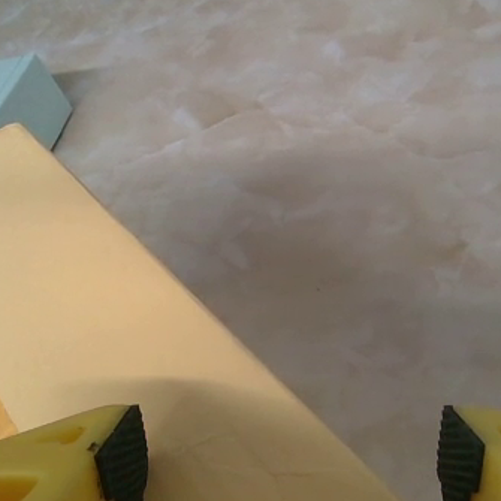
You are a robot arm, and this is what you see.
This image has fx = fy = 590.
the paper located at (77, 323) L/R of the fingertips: left
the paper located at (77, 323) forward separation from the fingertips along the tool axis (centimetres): 2.5
